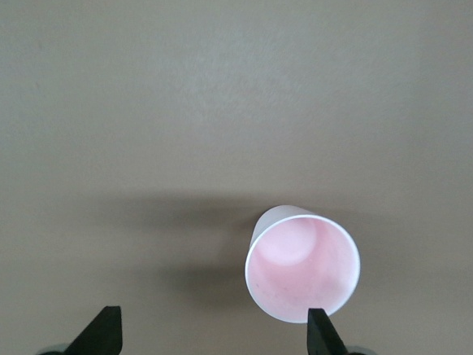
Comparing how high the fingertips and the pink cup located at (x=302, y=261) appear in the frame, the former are lower.
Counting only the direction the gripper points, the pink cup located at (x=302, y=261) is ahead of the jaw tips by 12 centimeters.
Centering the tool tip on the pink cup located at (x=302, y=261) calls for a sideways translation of 7 centimeters right.
